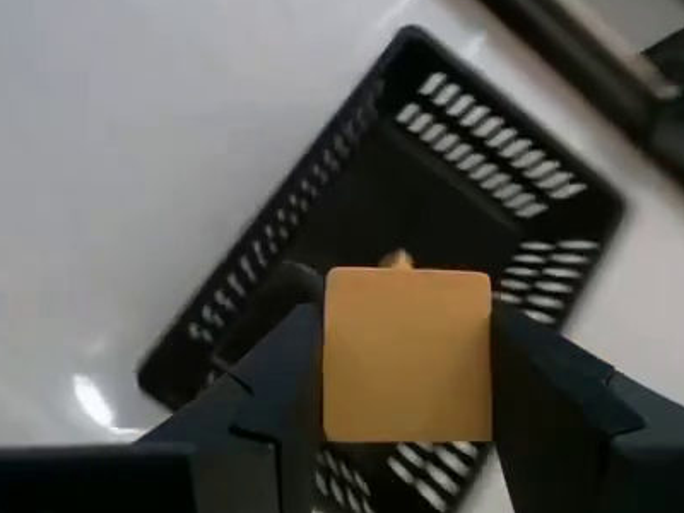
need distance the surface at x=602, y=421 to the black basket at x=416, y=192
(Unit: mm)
194
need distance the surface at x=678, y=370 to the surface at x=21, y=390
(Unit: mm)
301
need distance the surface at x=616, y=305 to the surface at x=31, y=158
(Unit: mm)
279
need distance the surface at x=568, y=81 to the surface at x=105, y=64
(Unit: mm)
232
